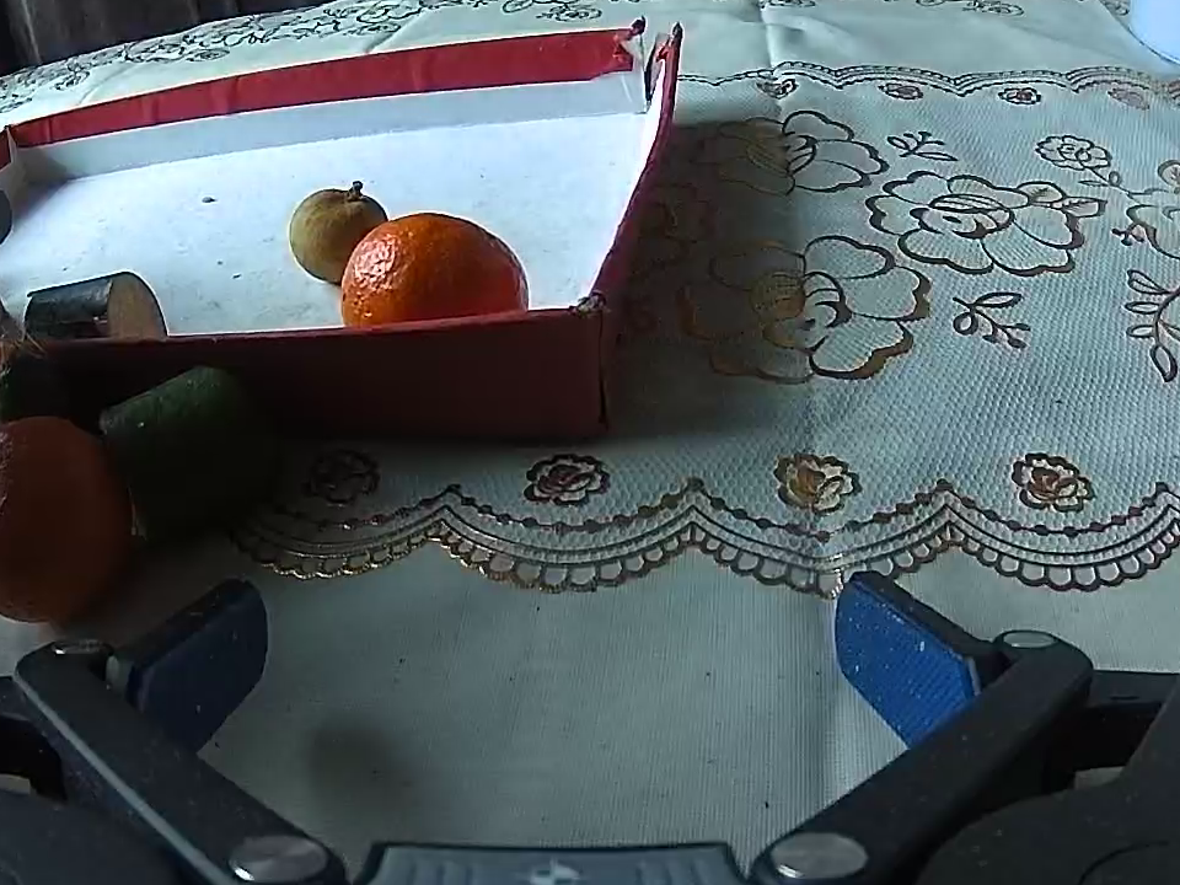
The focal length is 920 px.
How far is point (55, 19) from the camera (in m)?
0.73
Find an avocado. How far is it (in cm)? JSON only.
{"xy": [192, 443], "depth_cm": 18.2}
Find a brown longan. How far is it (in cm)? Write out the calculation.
Location: (330, 230)
Edge pixels: (301, 267), (362, 186)
Apparent span = sqrt((362 - 301)**2 + (267 - 186)**2) = 101 px
Real span ~ 3.0 cm
Depth = focal length * real span / apparent span = 920 * 3.0 / 101 = 27.3 cm
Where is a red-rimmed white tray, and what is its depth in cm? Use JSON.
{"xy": [315, 375], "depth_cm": 19.5}
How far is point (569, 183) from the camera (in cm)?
30.0
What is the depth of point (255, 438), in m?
0.19
